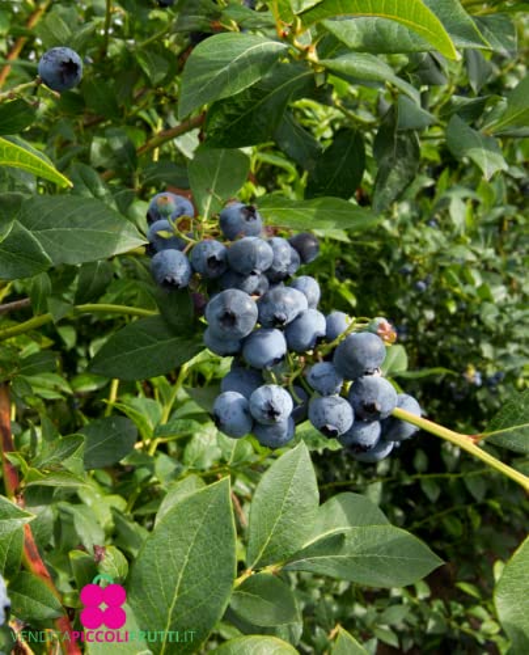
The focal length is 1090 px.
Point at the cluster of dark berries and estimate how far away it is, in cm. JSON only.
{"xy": [279, 334], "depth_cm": 36.0}
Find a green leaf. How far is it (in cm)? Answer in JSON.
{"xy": [368, 557], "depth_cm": 35.6}
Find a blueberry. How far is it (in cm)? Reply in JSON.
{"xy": [359, 355], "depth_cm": 34.8}
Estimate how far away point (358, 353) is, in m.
0.348
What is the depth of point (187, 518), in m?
0.290
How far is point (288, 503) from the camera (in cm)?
35.4
